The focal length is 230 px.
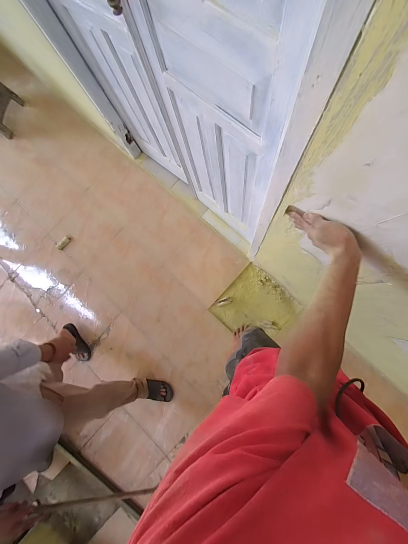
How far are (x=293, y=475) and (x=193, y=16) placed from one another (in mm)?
680

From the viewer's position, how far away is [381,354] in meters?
1.183

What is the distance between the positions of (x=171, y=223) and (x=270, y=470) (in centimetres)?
141.1

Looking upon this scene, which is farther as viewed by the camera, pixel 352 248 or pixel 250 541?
pixel 352 248

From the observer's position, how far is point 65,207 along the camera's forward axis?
158.1cm

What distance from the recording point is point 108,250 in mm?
1502

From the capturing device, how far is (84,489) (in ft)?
4.677

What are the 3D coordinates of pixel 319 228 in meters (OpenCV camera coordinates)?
(0.233, -0.087, 0.455)

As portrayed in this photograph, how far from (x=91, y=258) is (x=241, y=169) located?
1186mm

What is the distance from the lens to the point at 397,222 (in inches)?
13.74

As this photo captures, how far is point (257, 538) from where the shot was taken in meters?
0.143

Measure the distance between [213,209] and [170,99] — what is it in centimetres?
71.7

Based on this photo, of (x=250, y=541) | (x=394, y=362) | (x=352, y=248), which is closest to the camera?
(x=250, y=541)

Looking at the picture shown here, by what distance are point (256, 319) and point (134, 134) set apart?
4.342 ft

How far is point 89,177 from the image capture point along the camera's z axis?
62.67 inches

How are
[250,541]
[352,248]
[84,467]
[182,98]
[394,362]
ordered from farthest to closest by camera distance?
[84,467]
[394,362]
[182,98]
[352,248]
[250,541]

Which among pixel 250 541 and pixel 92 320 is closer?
pixel 250 541

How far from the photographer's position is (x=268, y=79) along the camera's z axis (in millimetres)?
404

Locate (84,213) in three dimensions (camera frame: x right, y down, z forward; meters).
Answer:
(-0.818, -0.398, 1.543)

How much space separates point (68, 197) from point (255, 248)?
1368 mm

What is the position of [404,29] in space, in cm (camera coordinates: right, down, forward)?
(16.4, -19.8, 18.4)

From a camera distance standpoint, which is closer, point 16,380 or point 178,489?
point 178,489

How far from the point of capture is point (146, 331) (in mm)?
1432
